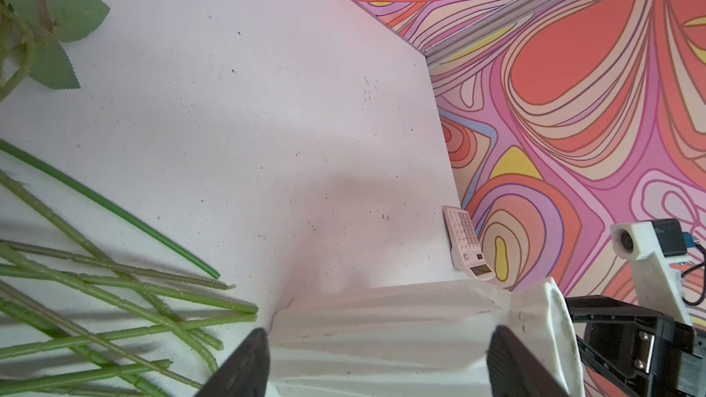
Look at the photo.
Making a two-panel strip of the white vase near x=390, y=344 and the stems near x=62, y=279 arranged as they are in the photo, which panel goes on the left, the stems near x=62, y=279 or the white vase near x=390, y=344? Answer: The stems
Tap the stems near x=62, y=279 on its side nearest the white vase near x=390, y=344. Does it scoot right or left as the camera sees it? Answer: Left
